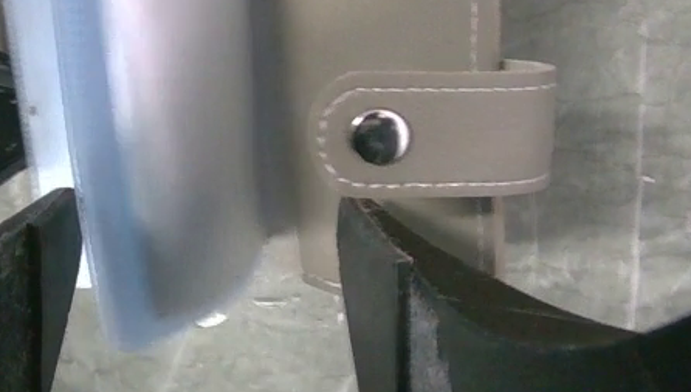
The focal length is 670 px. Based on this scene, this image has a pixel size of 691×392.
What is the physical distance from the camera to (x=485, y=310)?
0.088 meters

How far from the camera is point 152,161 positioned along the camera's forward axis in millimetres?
131

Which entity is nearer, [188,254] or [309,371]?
[188,254]

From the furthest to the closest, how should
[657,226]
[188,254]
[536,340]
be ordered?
[657,226], [188,254], [536,340]

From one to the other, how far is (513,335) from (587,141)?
0.109 metres

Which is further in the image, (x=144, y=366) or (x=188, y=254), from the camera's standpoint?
(x=144, y=366)

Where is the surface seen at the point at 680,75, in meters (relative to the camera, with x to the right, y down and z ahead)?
(0.074, -0.028, 0.162)

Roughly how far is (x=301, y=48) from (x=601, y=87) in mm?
73

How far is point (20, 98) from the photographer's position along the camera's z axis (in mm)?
157

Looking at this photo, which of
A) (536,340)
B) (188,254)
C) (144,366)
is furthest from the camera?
(144,366)

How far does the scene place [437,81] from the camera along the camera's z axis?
0.112 m

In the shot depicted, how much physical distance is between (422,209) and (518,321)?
51mm

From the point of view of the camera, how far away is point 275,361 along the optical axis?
21.4 cm

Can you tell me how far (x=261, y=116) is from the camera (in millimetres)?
151

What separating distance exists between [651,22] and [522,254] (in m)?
0.064

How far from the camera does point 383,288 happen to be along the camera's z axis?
112 mm

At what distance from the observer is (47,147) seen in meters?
0.157

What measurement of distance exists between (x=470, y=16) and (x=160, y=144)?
63 mm

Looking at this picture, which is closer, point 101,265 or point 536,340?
point 536,340

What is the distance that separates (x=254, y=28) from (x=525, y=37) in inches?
2.62

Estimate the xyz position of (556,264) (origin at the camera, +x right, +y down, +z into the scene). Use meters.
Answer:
(0.052, 0.016, 0.183)

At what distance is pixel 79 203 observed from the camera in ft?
0.454

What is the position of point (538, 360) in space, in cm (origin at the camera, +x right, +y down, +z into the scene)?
(1.6, 1.3, 6.1)
